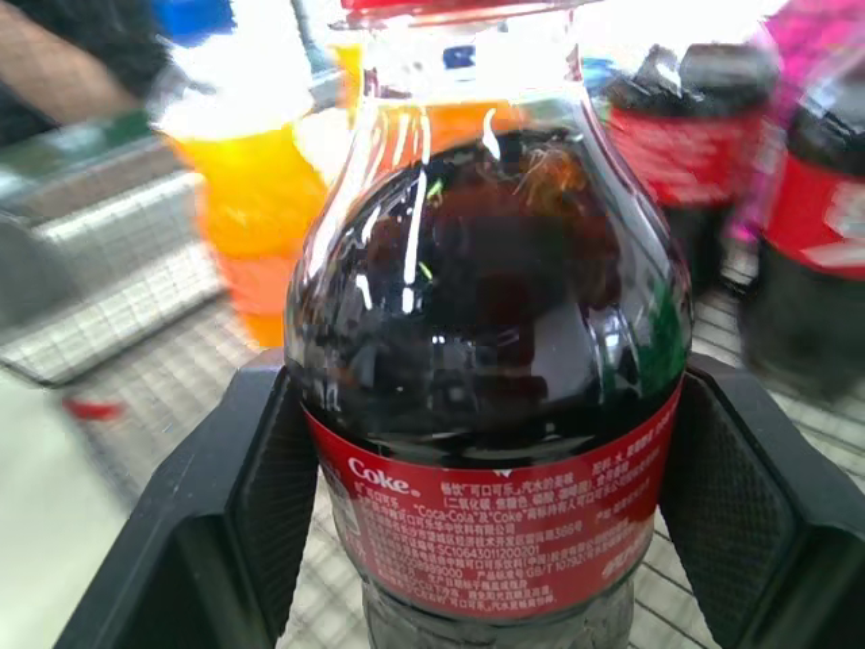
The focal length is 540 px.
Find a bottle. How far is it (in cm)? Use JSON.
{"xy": [496, 494], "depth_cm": 6.0}
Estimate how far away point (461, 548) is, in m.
0.064
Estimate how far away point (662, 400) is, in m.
0.064
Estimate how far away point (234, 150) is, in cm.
20.5
